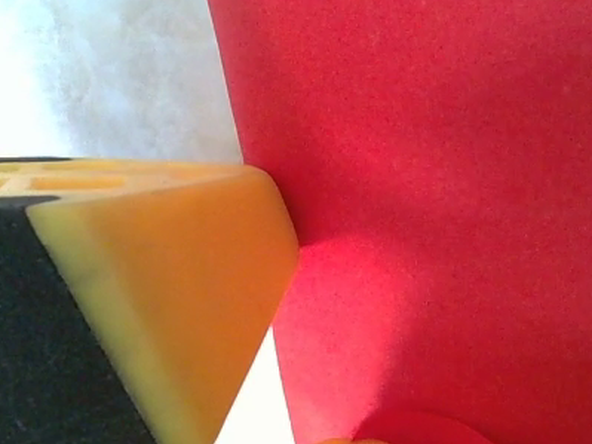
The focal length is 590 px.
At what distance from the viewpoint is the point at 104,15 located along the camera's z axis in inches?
4.59

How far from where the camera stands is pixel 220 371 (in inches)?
2.71

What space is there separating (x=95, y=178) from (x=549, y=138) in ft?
0.164

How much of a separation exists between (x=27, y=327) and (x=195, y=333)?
0.056ft

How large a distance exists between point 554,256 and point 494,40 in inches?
0.93

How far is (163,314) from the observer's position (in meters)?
0.062

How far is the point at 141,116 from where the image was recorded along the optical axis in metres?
0.118

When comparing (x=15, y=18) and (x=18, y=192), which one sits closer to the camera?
(x=18, y=192)

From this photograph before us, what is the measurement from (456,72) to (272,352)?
0.212ft

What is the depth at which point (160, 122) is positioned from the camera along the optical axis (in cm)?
11.3

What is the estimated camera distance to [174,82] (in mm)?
106

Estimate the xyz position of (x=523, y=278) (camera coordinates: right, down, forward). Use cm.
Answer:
(2.6, 0.6, 6.4)

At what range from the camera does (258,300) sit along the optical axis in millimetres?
79

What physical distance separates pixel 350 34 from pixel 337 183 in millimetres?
20

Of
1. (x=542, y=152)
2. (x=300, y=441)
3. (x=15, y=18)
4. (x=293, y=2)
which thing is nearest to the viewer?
(x=542, y=152)

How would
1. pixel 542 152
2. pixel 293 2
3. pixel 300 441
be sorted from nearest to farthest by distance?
pixel 542 152
pixel 293 2
pixel 300 441

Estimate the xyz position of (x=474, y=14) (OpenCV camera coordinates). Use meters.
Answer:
(0.019, -0.022, 0.060)

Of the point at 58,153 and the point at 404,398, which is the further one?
the point at 58,153

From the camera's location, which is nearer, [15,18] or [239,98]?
[239,98]

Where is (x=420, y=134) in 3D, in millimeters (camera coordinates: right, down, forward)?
(15, -10, 69)

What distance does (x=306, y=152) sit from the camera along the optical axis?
0.085 metres

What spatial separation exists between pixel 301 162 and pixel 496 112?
32mm

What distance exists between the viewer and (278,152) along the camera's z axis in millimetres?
90
